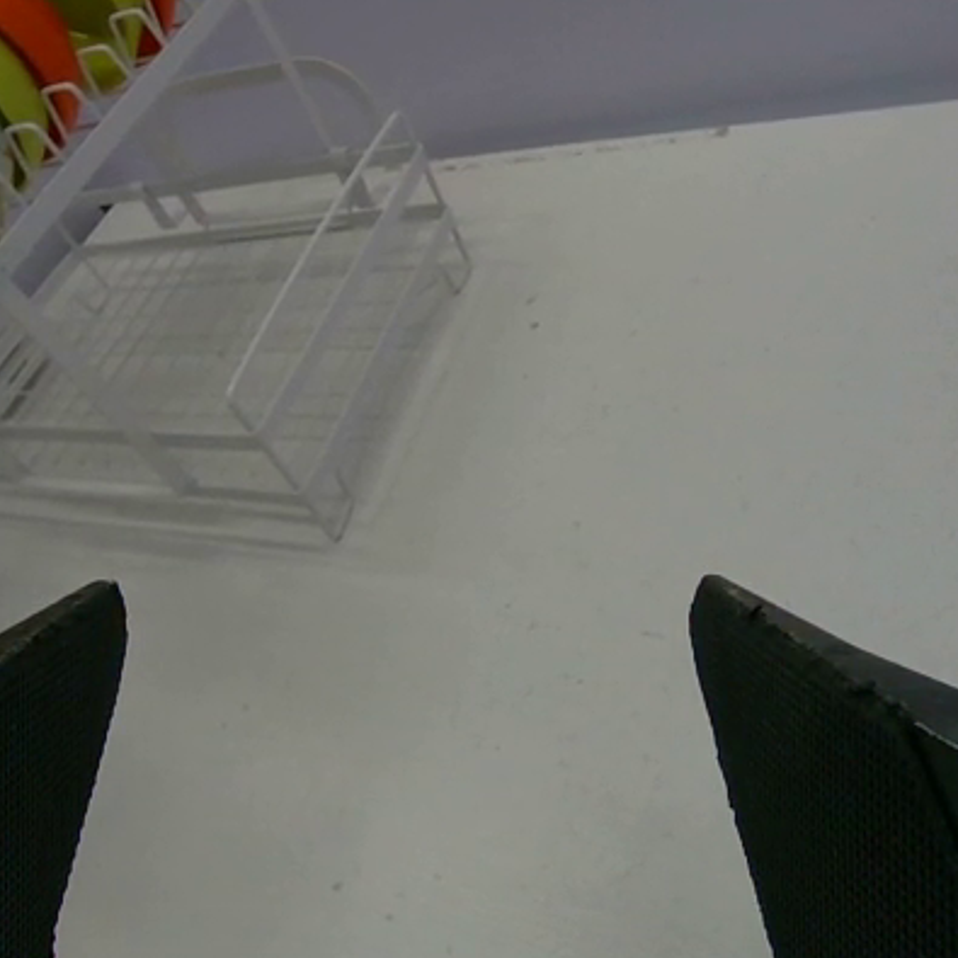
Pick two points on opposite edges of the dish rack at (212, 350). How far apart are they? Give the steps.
Physical span ≈ 28.2 cm
Opposite edges: (22, 126), (315, 524)
Span in pixels = √((315 − 22)² + (524 − 126)²) = 494 px
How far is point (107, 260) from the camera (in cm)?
94.0
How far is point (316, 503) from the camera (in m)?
0.613
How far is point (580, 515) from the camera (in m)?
0.531
